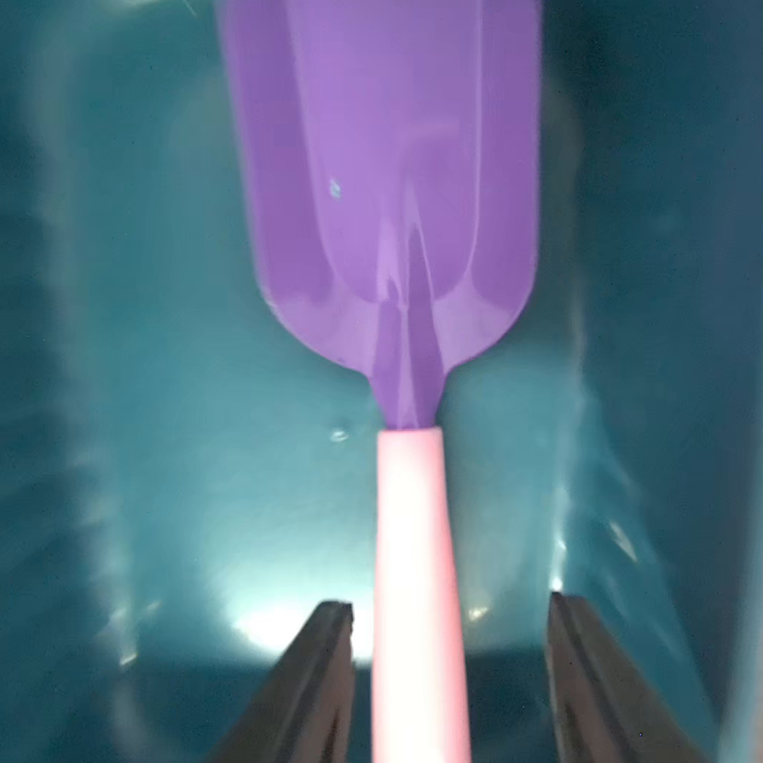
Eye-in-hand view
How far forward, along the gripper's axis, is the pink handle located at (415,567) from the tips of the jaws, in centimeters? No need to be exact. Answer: 2 cm.
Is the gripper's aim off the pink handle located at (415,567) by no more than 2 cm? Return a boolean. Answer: True
